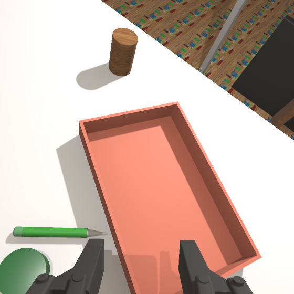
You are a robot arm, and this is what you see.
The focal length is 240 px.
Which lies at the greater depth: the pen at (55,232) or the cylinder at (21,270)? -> The pen, it's more distant.
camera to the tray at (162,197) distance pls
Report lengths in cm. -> It's roughly 28.0 centimetres from the lens.
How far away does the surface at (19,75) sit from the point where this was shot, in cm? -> About 31.7 centimetres from the camera.
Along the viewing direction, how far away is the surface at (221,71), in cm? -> Its depth is about 176.2 centimetres.
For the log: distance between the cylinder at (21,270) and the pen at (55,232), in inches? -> About 1.7 inches.
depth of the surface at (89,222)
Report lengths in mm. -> About 251 millimetres.
